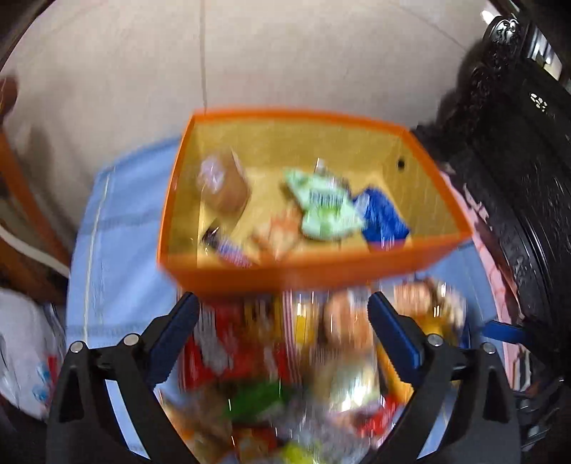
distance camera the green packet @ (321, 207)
Roughly 25.3 centimeters from the viewpoint.
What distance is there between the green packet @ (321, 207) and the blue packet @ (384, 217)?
9.9 centimeters
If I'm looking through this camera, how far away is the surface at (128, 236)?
Roughly 25.3 centimeters.
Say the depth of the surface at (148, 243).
Depth: 25.2 centimeters.
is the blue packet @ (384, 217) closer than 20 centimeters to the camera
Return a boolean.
false
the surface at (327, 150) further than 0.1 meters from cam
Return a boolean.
true
